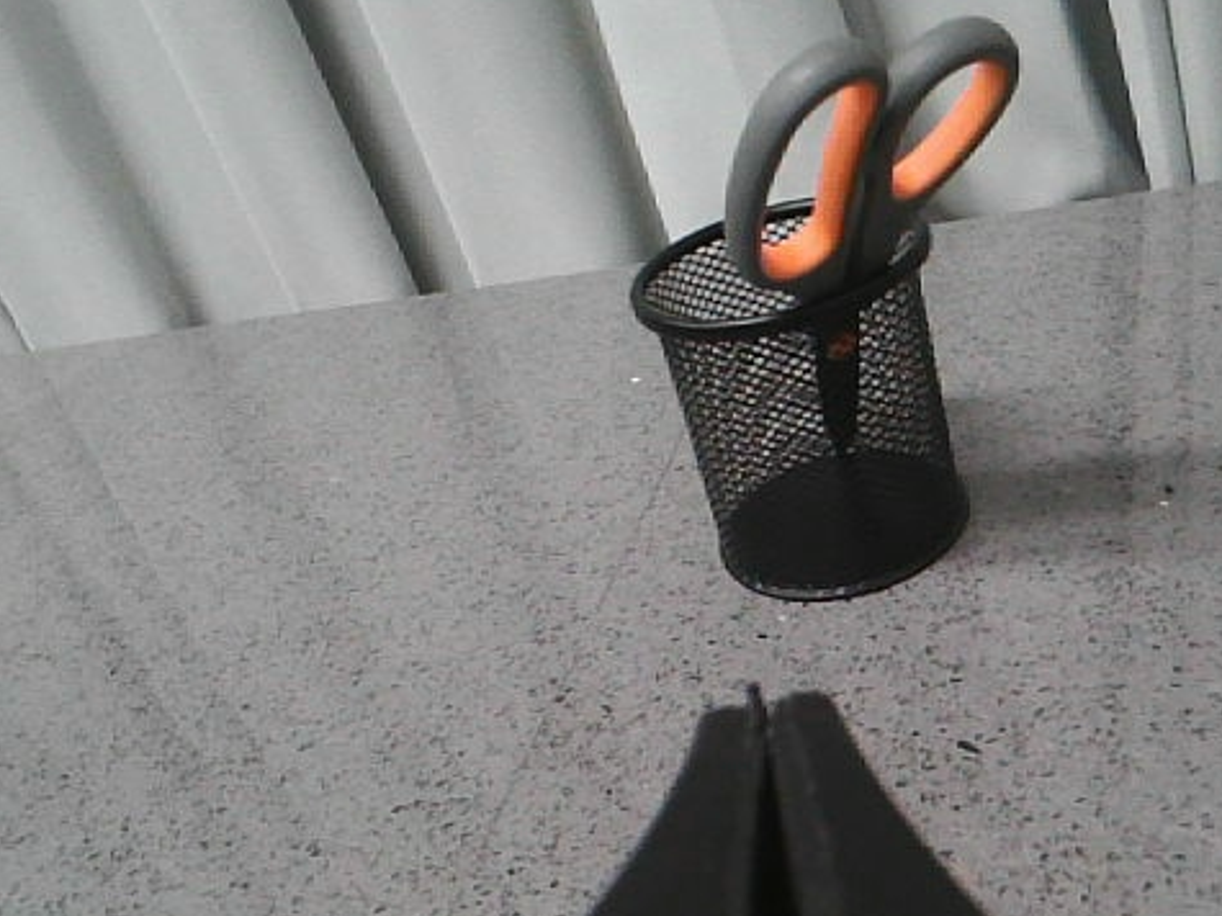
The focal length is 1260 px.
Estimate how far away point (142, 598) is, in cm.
47.9
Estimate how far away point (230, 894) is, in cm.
33.0
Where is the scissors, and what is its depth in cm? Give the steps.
Position in the image: (873, 196)
Opposite edges: (746, 278), (943, 24)
Span in pixels = √((943 - 746)² + (278 - 24)²) = 321 px
True span ≈ 7.3 cm
Distance from the camera = focal length × true span / span in pixels = 1260 × 7.3 / 321 = 28.7 cm
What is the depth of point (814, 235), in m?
0.311
